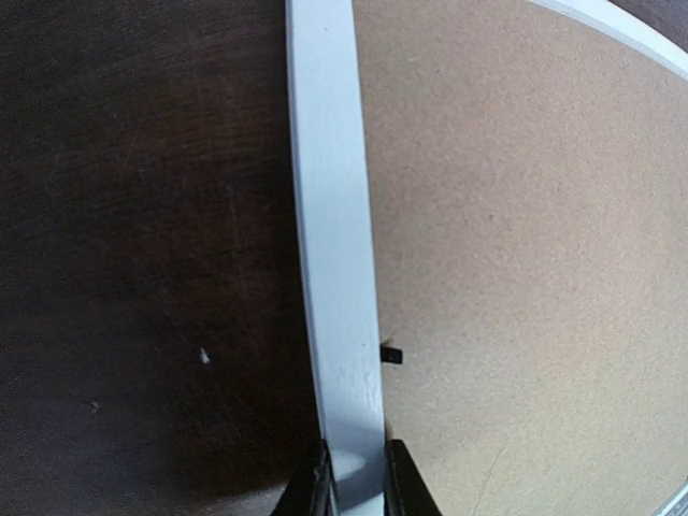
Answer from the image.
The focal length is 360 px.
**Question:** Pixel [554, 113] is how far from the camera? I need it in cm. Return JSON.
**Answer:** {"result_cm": 10.3}

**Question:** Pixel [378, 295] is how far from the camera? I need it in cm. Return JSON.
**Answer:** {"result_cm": 9.4}

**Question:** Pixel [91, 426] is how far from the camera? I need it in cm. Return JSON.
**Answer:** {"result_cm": 8.0}

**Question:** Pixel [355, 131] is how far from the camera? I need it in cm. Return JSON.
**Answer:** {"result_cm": 8.9}

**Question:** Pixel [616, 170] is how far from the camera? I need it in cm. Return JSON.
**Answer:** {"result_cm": 11.3}

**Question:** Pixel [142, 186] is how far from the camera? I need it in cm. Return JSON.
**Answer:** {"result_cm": 8.0}

